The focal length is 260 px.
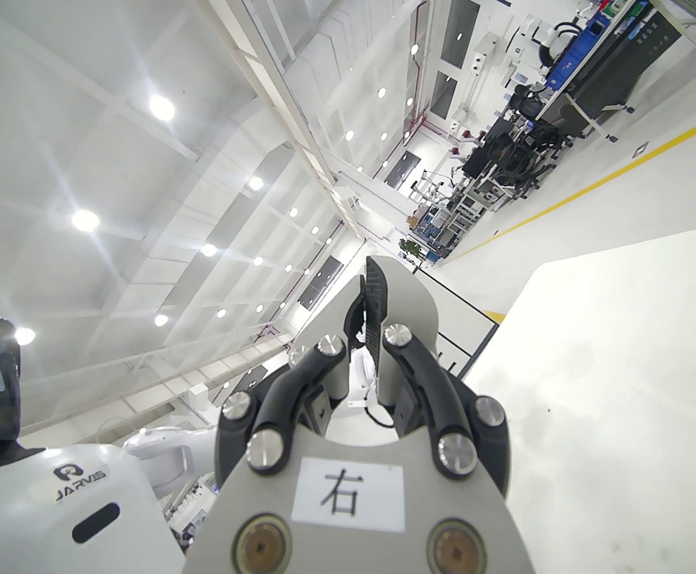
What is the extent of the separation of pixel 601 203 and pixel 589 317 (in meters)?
2.316

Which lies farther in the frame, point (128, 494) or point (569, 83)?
point (569, 83)

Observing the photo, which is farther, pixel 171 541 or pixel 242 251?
pixel 242 251

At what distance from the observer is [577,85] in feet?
6.580

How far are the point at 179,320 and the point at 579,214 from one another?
17.794 feet

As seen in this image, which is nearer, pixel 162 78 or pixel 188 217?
pixel 162 78

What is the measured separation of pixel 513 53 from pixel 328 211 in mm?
4288

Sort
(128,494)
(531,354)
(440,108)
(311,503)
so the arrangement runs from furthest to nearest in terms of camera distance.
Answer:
(440,108)
(531,354)
(128,494)
(311,503)

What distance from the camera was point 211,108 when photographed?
2635 millimetres

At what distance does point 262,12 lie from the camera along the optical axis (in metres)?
2.339

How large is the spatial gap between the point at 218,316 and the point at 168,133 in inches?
142.50

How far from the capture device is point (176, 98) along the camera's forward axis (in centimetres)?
230.8

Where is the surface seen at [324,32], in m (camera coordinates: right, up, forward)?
(-0.291, 2.982, 3.004)

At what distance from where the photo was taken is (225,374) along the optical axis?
578.3 cm

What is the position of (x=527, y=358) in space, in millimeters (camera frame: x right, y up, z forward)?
(339, -155, 479)

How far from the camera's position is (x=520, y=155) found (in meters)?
3.496

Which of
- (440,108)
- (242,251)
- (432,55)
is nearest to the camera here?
(242,251)

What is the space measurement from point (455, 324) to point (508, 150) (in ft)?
9.296

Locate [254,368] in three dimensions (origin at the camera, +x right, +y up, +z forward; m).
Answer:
(-2.366, -2.307, 6.454)

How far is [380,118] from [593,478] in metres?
6.407

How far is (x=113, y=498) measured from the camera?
31.3 centimetres

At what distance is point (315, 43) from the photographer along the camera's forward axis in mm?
3008

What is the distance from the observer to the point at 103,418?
3.689 m
